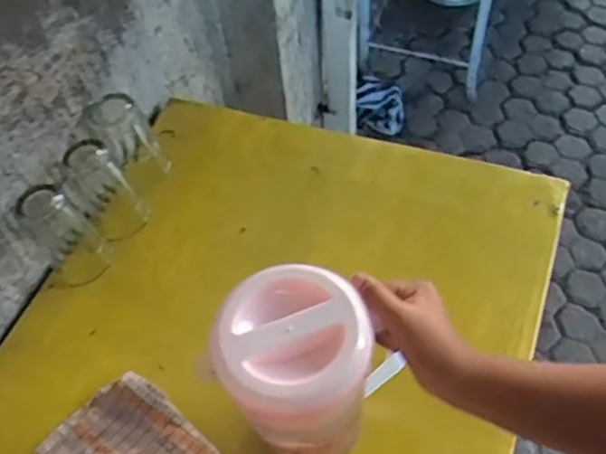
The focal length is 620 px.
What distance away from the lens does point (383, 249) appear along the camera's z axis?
80.7 centimetres

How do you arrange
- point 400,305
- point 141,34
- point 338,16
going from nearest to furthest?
point 400,305 → point 141,34 → point 338,16

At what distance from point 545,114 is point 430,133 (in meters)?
0.407

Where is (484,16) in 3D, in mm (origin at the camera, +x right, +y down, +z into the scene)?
(528, -612, 1792)

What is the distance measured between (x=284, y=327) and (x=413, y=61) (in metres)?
1.769

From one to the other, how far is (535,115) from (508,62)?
253mm

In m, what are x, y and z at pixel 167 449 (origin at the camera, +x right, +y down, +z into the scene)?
(-0.144, 0.237, 0.657)

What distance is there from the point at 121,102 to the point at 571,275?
132.1cm

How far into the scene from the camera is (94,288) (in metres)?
0.796

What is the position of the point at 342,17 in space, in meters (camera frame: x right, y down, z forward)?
(0.083, -0.442, 1.298)

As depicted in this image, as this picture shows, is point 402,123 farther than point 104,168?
Yes

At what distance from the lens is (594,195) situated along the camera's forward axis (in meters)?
1.865

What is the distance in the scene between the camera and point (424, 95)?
2.136 meters

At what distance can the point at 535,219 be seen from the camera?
787mm

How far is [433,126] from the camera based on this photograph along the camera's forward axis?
79.86 inches

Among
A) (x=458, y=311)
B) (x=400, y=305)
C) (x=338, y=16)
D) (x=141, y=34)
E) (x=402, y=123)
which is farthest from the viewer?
(x=402, y=123)

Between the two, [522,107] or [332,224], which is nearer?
[332,224]

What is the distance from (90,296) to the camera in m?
0.789

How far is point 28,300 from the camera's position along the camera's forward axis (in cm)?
80.8

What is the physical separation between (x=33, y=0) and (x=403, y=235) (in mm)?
521

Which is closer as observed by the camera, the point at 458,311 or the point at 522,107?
the point at 458,311

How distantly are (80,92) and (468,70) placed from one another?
4.803 ft

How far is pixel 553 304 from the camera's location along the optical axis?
5.396ft
